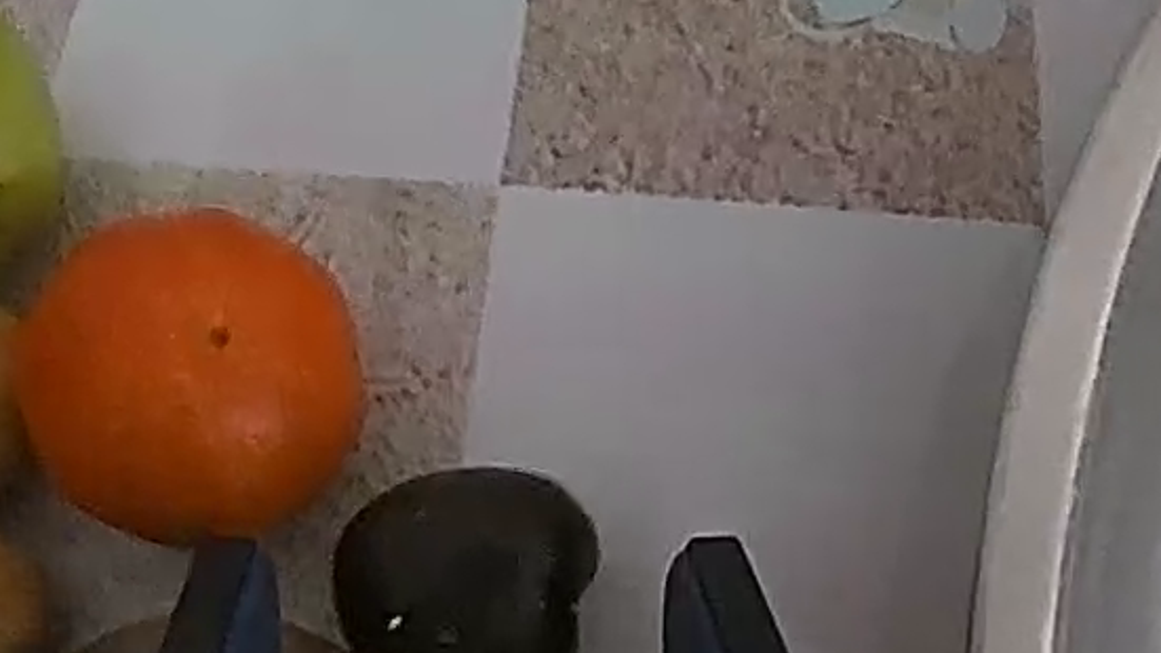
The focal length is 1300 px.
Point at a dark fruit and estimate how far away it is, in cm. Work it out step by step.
Location: (458, 567)
Edges: (333, 565), (576, 619)
Apparent size = √((576 − 333)² + (619 − 565)²) = 249 px
True size ≈ 2.4 cm
Depth = focal length × true size ÷ apparent size = 1300 × 2.4 ÷ 249 = 12.5 cm
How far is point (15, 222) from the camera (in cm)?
14.7
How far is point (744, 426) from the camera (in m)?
0.141
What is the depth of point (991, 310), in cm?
14.0
